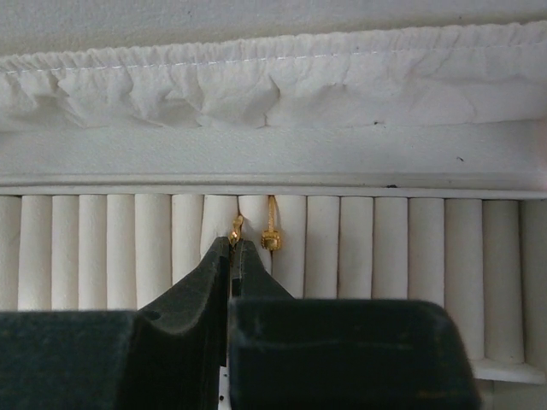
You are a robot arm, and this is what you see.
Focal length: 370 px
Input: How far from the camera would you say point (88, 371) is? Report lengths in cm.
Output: ~3.0 cm
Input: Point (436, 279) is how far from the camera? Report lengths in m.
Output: ~0.142 m
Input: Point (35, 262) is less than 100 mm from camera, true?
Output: no
